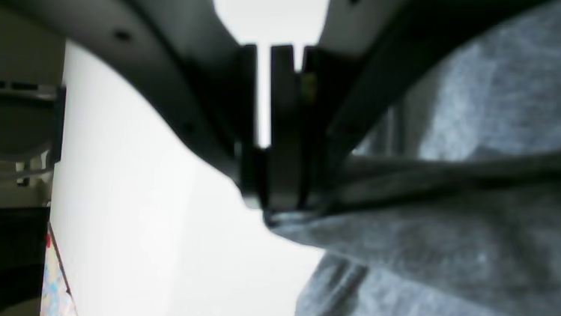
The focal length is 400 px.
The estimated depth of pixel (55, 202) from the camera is 824 mm.
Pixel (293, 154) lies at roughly 94 mm from the camera.
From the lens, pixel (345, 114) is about 76 mm away.
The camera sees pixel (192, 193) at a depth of 327 mm.
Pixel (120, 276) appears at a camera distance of 477 mm.
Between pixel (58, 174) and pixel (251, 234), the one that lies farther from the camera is pixel (58, 174).
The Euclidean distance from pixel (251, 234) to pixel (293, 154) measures 175 mm.
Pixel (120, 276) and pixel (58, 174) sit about 420 mm from each other.
